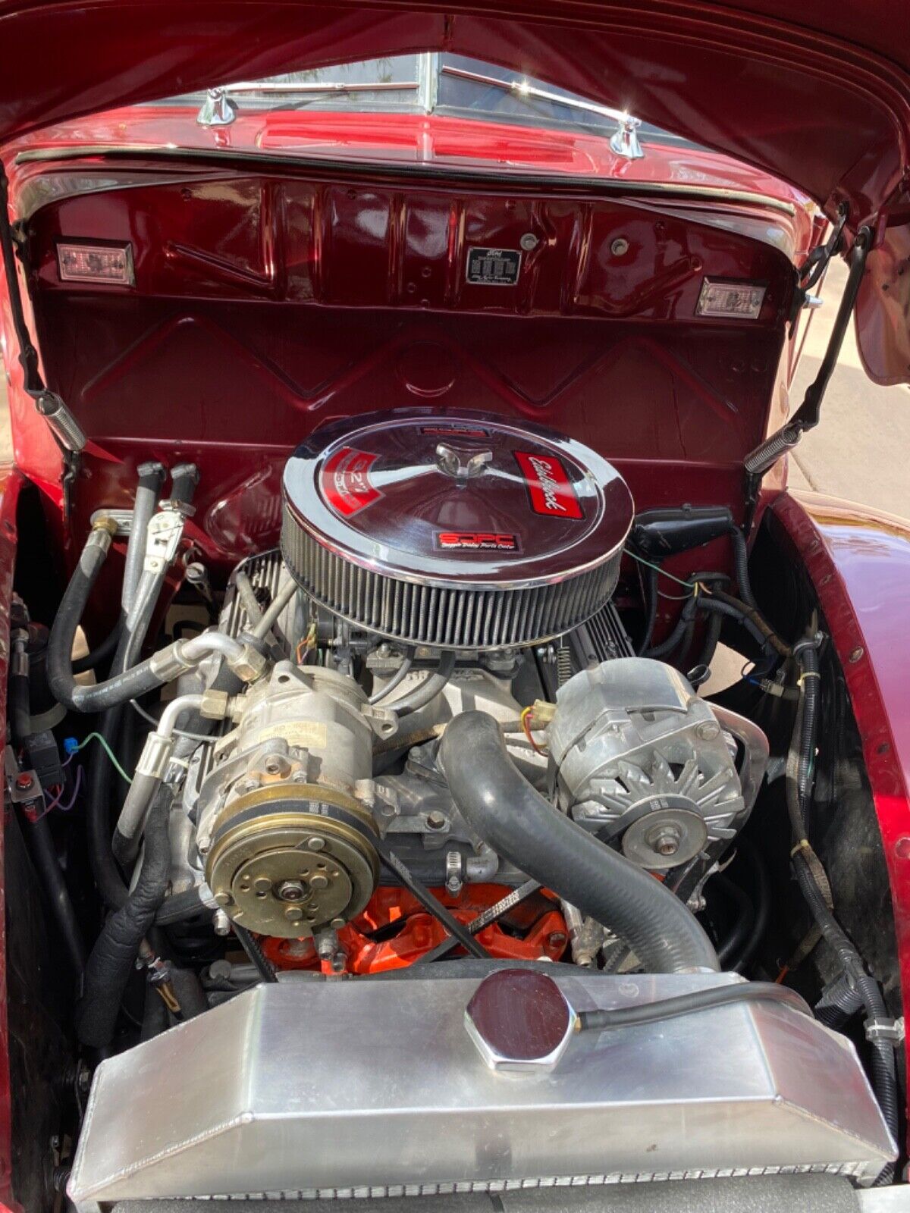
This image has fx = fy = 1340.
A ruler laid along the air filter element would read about 0.33 m.
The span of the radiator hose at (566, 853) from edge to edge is 0.06 m.
